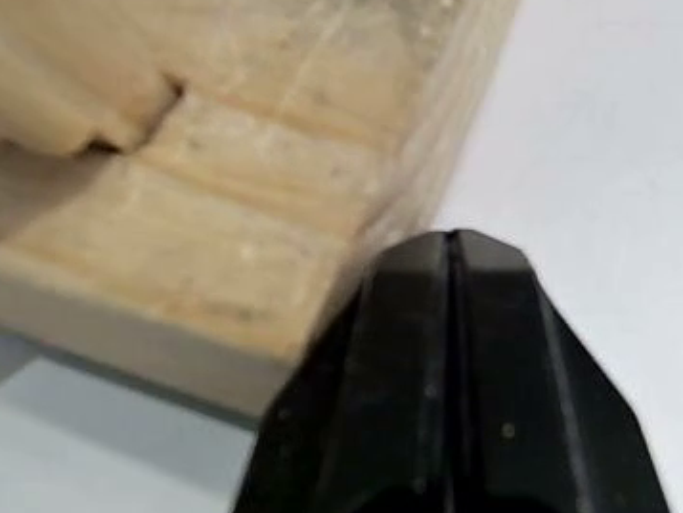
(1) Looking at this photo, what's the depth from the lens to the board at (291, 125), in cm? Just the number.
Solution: 8.8
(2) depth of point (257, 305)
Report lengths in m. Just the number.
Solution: 0.076
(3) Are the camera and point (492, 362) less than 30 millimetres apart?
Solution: no
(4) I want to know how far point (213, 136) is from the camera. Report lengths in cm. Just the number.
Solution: 8.9
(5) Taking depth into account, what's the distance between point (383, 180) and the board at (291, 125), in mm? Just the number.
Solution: 17
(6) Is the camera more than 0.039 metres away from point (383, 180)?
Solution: yes
